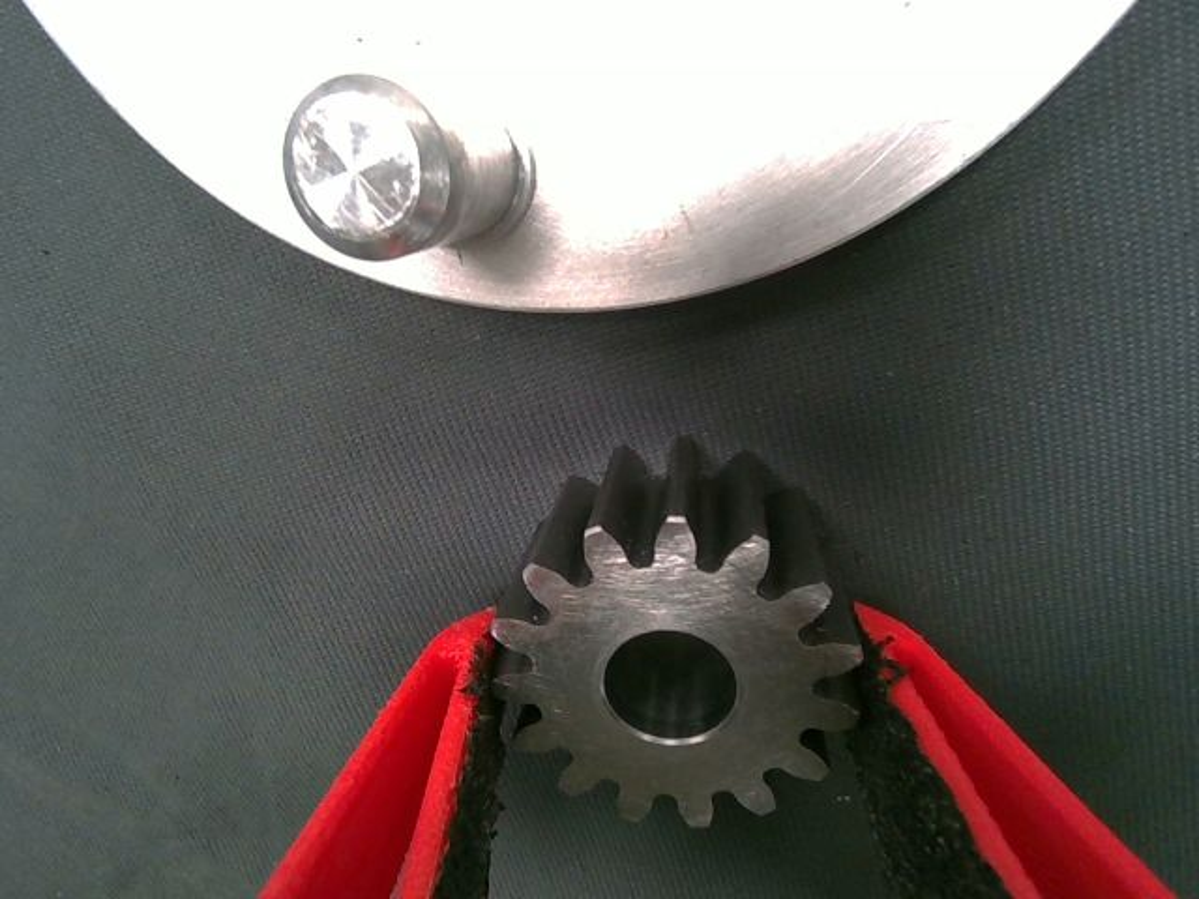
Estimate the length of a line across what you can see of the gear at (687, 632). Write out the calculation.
Physical size ~ 3.9 cm
Edge pixels: (504, 698), (827, 583)
Apparent size = sqrt((827 - 504)**2 + (698 - 583)**2) = 343 px
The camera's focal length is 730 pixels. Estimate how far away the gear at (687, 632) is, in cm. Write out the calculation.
Depth = focal length * physical size / apparent size = 730 * 3.9 / 343 = 8.3 cm
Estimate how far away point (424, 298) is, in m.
0.091
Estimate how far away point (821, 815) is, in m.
0.109
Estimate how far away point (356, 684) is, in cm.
11.4
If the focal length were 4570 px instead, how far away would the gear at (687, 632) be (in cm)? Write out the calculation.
Depth = focal length * physical size / apparent size = 4570 * 3.9 / 343 = 52.0 cm
